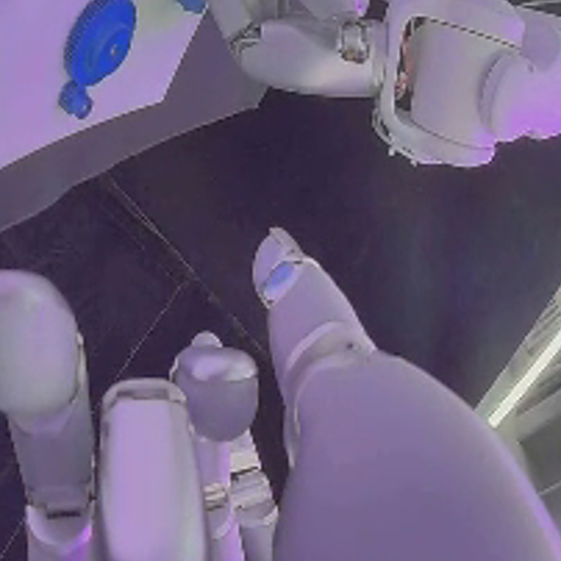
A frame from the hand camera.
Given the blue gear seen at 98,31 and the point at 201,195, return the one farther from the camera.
Checking the blue gear seen at 98,31 against the point at 201,195, the farther from the camera turns out to be the point at 201,195.
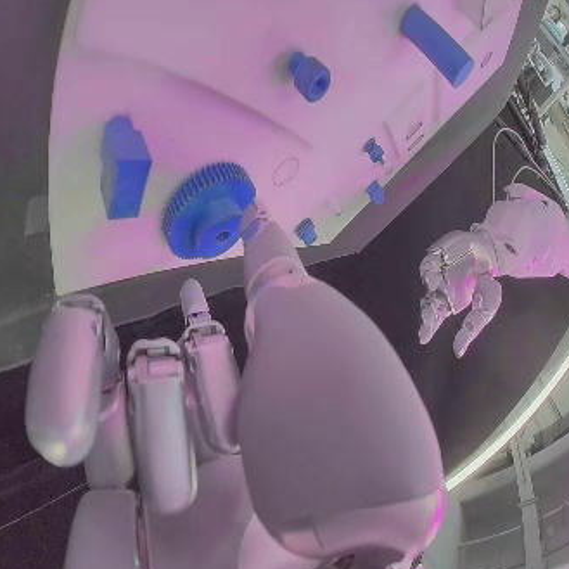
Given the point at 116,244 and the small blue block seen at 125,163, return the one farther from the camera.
Checking the point at 116,244 against the small blue block seen at 125,163, the farther from the camera turns out to be the point at 116,244.
